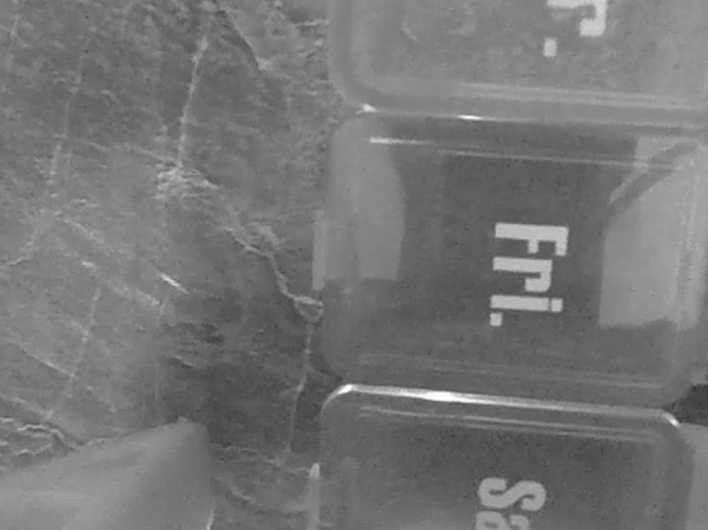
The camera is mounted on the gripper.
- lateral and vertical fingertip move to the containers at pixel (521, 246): 0.8 centimetres to the right; 4.2 centimetres up
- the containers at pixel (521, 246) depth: 6.3 centimetres
